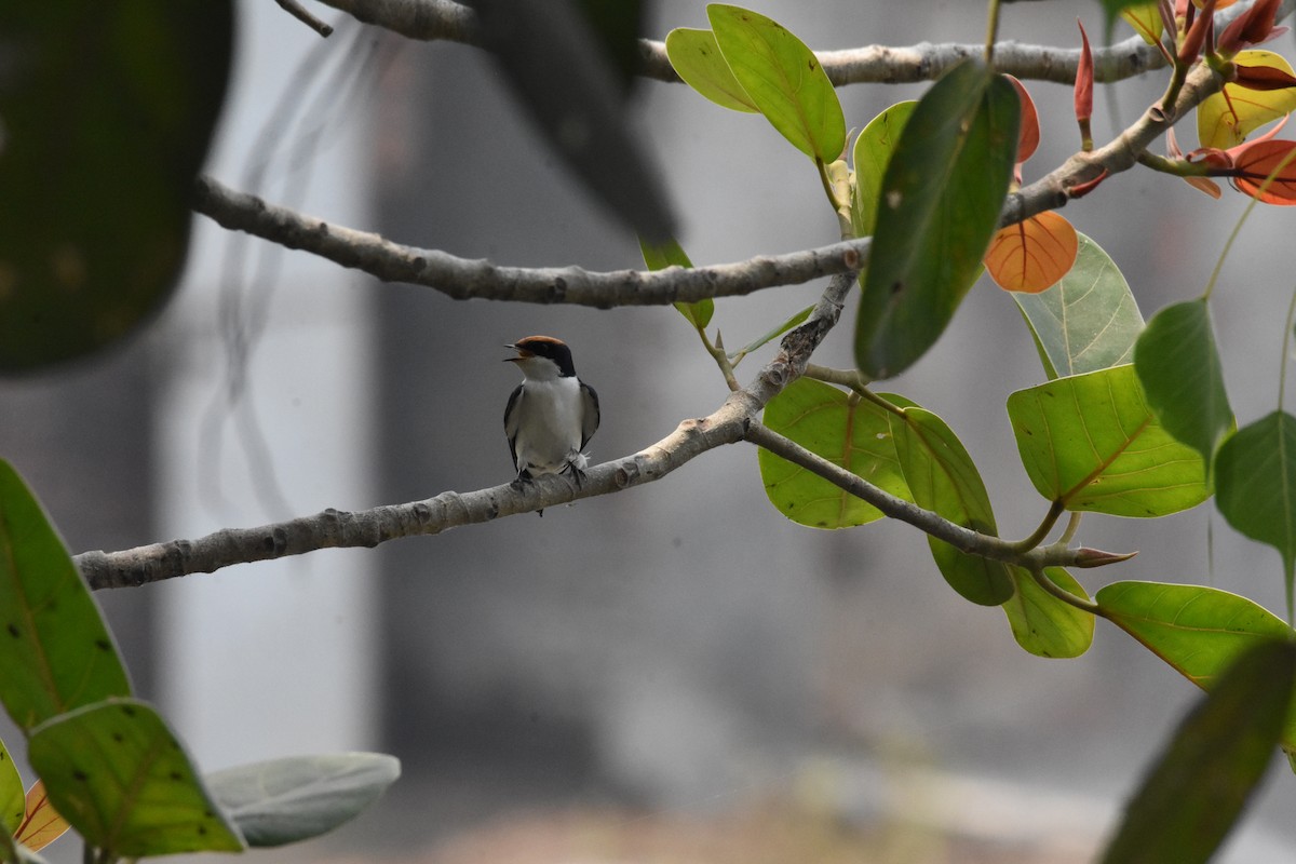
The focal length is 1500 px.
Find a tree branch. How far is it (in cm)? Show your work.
Position in the image: (644, 281)
Edge pixels: (201, 212), (1212, 86)
Span in pixels = sqrt((1212 - 201)^2 + (212 - 86)^2) = 1019 px
True span ≈ 63.7 cm
Distance from the camera = focal length * true span / span in pixels = 1500 * 63.7 / 1019 = 93.8 cm
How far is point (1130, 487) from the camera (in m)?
1.245
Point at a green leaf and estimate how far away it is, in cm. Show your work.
Position in the image: (935, 214)
Edge pixels: (879, 377), (985, 66)
Span in pixels = sqrt((985 - 879)^2 + (377 - 66)^2) = 329 px
True span ≈ 16.8 cm
Distance from the camera = focal length * true span / span in pixels = 1500 * 16.8 / 329 = 76.6 cm
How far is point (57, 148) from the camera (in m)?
0.616
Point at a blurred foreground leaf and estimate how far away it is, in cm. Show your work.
Position in the image: (300, 794)
Edge pixels: (221, 806), (400, 774)
Span in pixels = sqrt((400 - 221)^2 + (806 - 774)^2) = 182 px
True span ≈ 10.1 cm
Distance from the camera = focal length * true span / span in pixels = 1500 * 10.1 / 182 = 83.2 cm
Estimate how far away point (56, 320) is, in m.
0.626
